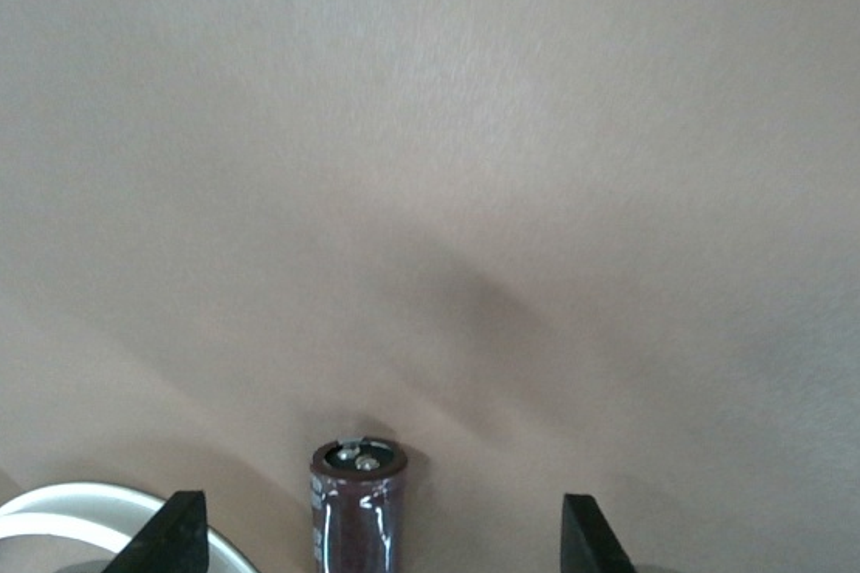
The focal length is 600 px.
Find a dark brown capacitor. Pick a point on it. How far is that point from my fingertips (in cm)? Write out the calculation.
Where the fingertips would meet: at (384, 526), depth ~ 16.4 cm
Dark brown capacitor: at (357, 471), depth ~ 17.6 cm
Ahead = object depth - fingertip depth = 17.6 - 16.4 = 1.2 cm
Right of the fingertips ~ -0.9 cm
Down from the fingertips ~ -1.2 cm
Distance = sqrt(ahead**2 + right**2 + down**2) = sqrt(1.2**2 + (-0.9)**2 + (-1.2)**2) = 1.9 cm
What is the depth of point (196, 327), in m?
0.201
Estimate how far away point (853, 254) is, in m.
0.153
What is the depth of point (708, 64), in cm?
15.3
